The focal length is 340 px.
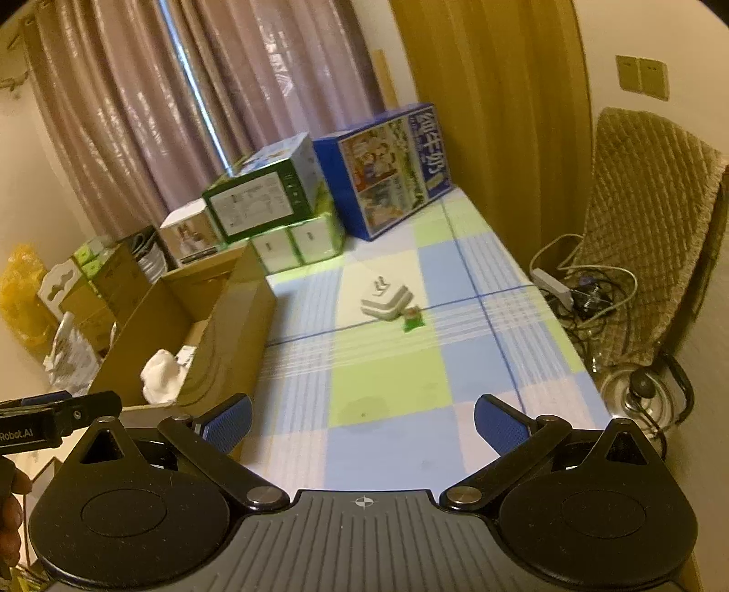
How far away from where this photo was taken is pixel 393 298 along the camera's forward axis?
500 millimetres

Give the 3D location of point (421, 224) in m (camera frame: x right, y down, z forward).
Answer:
(0.121, -0.192, 0.699)

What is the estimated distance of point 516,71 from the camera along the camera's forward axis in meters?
0.631

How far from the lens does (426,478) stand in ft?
1.017

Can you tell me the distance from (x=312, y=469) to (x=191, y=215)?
0.587 metres

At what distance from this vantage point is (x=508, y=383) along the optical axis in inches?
14.35

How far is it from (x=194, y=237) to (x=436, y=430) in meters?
0.642

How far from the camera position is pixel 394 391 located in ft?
1.341

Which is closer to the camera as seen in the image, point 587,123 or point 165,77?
point 587,123

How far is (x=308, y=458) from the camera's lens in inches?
14.37

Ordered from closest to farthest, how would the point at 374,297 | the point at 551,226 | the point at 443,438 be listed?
the point at 443,438, the point at 374,297, the point at 551,226

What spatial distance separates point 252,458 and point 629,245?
904mm

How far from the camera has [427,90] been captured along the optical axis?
0.675 meters

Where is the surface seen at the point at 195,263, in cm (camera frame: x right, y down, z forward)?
(-31.0, -9.4, 57.0)

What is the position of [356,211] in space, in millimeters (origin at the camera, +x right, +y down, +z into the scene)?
(-16, -207, 665)

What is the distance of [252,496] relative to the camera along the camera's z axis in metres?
0.055

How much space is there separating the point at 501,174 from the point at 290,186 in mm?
571

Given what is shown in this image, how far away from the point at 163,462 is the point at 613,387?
0.608 meters

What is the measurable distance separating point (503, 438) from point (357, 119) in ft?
5.416

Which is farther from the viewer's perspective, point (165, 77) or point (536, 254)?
point (165, 77)

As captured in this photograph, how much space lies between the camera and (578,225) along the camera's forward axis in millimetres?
917

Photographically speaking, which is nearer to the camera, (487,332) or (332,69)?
(487,332)

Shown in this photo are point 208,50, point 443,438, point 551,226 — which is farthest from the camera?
point 208,50
